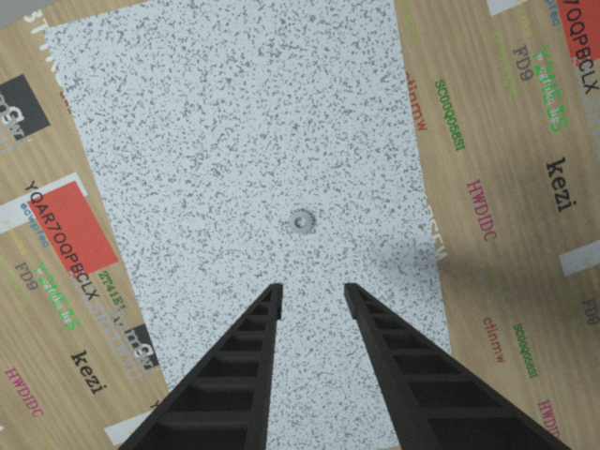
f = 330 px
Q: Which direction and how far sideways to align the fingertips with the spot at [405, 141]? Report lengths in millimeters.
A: right 96
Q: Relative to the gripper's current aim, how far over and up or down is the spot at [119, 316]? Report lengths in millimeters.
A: left 194 / down 100
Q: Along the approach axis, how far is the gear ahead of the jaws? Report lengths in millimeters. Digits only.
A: 158
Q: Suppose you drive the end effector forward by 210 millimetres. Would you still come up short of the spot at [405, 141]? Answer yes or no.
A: no
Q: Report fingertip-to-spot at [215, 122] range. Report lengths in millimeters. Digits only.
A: 211
